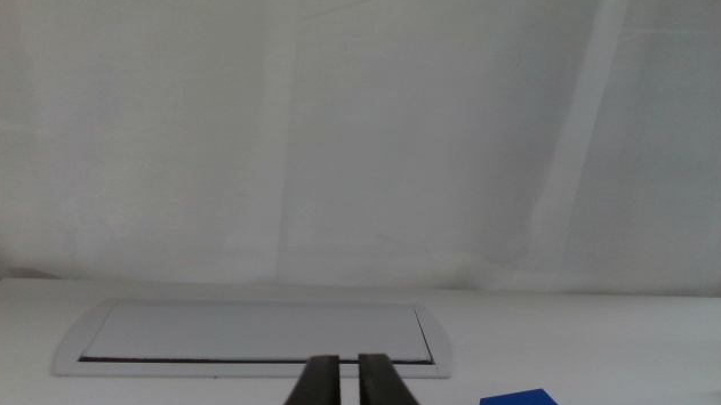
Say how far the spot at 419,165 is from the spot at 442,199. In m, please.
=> 0.047m
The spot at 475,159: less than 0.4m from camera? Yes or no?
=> no
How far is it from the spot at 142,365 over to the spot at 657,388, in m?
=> 0.423m
